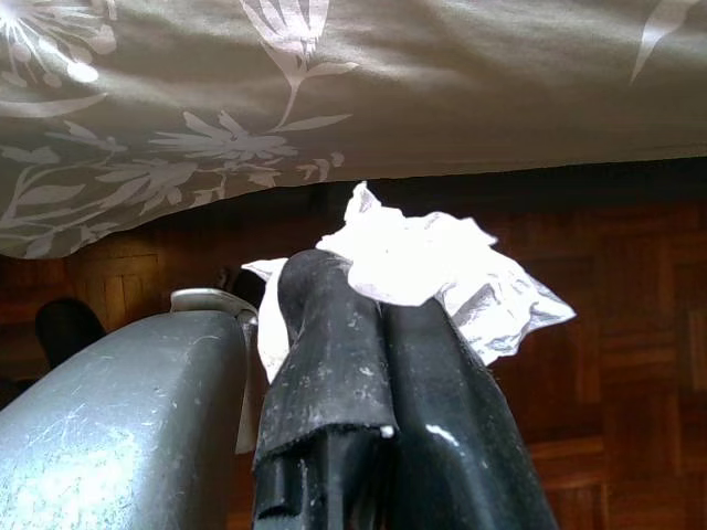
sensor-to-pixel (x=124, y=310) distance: 66.7 centimetres
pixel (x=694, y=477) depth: 85.9 centimetres
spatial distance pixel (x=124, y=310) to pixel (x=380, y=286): 69.5 centimetres
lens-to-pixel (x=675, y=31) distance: 25.6 centimetres
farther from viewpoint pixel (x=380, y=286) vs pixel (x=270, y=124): pixel (x=270, y=124)
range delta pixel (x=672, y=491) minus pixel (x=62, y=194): 54.5 centimetres
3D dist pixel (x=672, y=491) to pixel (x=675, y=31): 94.2 centimetres
